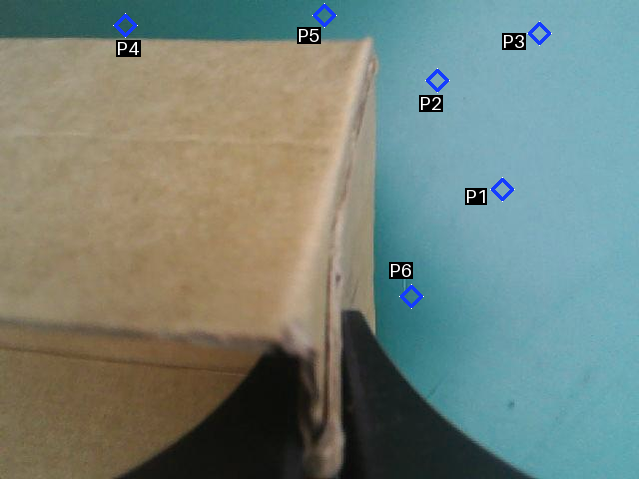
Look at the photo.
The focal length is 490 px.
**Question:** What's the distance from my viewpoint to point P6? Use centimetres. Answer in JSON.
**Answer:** {"estimate_cm": 25.3}

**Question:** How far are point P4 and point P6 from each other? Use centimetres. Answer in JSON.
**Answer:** {"estimate_cm": 22.7}

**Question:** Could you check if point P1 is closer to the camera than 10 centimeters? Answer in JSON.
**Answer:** {"estimate": false}

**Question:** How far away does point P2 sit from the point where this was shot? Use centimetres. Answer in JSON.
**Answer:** {"estimate_cm": 26.0}

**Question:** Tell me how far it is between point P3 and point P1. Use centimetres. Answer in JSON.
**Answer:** {"estimate_cm": 8.2}

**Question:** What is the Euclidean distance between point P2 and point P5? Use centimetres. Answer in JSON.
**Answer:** {"estimate_cm": 7.2}

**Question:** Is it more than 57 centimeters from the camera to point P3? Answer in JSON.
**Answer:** {"estimate": false}

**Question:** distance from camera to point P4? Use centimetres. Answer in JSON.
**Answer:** {"estimate_cm": 29.4}

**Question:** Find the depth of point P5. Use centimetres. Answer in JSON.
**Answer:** {"estimate_cm": 27.3}

